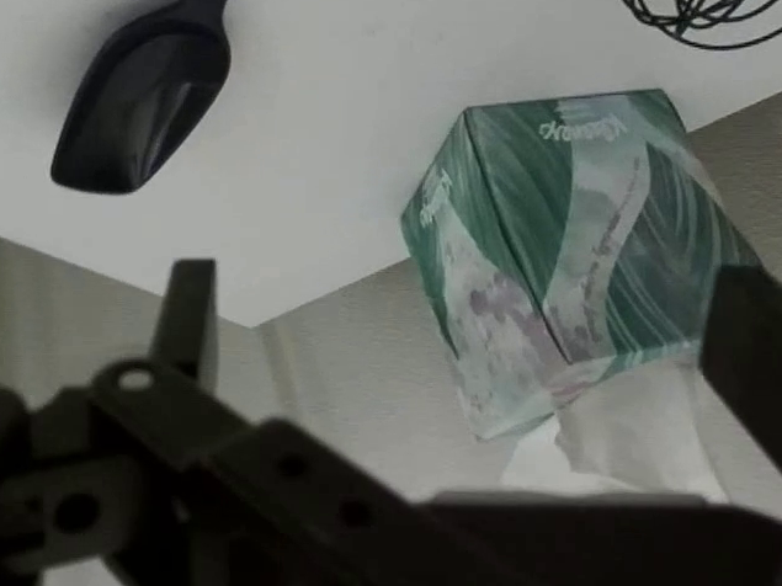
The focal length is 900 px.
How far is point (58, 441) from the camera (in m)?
0.111
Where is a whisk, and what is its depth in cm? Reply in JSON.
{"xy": [701, 1], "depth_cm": 36.5}
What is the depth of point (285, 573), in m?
0.084
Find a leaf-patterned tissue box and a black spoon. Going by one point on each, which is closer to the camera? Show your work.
Leaf-patterned tissue box: pixel (570, 235), depth ≈ 40.1 cm
Black spoon: pixel (154, 79), depth ≈ 31.5 cm
Compare the depths: 31.5 < 40.1
Answer: black spoon
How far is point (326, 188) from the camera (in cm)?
45.9
